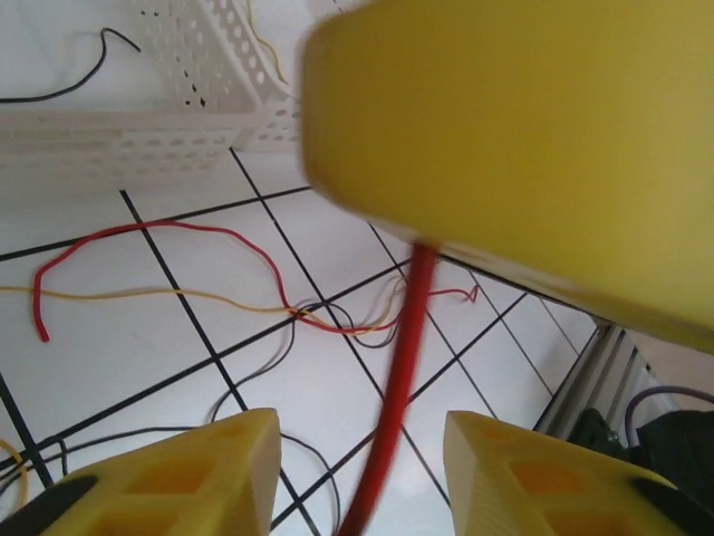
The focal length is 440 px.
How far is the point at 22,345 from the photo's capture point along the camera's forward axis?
221mm

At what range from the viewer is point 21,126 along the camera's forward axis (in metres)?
0.190

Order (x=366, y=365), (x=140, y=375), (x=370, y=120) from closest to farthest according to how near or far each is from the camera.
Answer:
(x=370, y=120), (x=140, y=375), (x=366, y=365)

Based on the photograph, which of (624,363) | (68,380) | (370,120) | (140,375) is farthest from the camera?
(624,363)

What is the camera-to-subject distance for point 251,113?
274mm

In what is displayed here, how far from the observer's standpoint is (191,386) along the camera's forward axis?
0.848ft

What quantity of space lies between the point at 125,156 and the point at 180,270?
77 millimetres

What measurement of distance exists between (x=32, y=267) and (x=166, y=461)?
0.225 meters

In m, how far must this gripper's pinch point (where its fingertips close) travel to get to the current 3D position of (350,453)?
0.222

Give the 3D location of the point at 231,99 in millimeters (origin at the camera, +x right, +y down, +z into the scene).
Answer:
(-84, -116, 298)

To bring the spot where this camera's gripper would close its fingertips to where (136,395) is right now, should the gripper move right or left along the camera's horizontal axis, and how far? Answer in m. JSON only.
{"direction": "left", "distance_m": 0.121}

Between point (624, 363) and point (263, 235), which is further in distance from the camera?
point (624, 363)

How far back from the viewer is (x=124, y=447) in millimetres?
225

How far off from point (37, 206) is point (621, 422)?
61.1 centimetres

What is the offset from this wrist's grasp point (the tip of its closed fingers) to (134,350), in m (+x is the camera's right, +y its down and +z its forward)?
(-0.127, 0.011, 0.156)

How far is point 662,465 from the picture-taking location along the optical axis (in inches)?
12.98

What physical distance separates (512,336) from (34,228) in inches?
16.87

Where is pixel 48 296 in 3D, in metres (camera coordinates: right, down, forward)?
(-0.166, 0.014, 0.237)

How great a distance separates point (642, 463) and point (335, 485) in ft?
0.825

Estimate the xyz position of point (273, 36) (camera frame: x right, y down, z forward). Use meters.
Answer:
(-0.087, -0.252, 0.473)

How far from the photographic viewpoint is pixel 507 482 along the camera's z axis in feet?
0.207

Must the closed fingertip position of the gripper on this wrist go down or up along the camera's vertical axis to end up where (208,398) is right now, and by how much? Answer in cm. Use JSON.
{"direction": "down", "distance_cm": 4.2}

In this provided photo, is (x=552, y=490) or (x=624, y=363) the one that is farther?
(x=624, y=363)

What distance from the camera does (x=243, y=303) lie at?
30.5 cm

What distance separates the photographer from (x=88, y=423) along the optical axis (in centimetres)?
22.1

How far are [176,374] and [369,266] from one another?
193 mm

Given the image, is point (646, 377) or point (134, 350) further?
point (646, 377)
